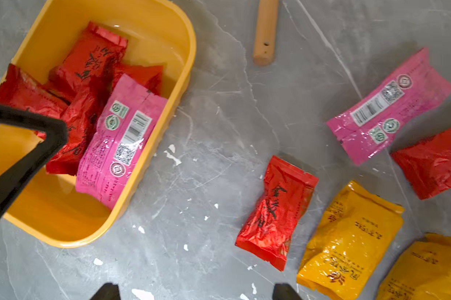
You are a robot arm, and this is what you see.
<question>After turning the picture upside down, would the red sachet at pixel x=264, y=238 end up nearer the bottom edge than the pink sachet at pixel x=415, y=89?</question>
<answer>no</answer>
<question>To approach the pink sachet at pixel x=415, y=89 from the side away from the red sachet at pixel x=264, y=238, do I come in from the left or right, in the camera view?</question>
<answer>right</answer>
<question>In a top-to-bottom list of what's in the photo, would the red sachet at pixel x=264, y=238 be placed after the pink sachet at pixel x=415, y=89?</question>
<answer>yes</answer>
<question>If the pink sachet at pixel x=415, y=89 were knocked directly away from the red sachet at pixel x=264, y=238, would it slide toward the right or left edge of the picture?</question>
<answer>right</answer>
